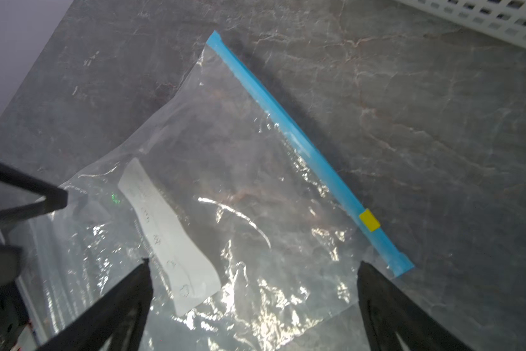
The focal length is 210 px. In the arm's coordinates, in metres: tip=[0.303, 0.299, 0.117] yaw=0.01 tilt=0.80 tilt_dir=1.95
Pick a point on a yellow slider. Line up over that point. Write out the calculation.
Yellow slider: at (368, 221)
Spot straight below the gripper: (291, 246)
Gap right in the picture ≈ 0.061 m
Gap up in the picture ≈ 0.020 m
Picture right, in the arm's axes = (cos(yaw), sin(yaw)) = (cos(0.01), sin(0.01)) = (1.000, 0.010)
Picture up, in the arm's axes = (-sin(yaw), cos(yaw)) = (-0.010, 1.000)
Move = gap right × picture right + gap up × picture up = 0.061 × (1.000, 0.010) + 0.020 × (-0.010, 1.000) = (0.061, 0.021) m
Goal = tip + move = (0.303, 0.299) + (0.061, 0.021) = (0.364, 0.320) m
Distance to move = √(0.061² + 0.021²) = 0.065 m
Lined up before the move (within 0.02 m)? 0.065 ≥ 0.02, so no
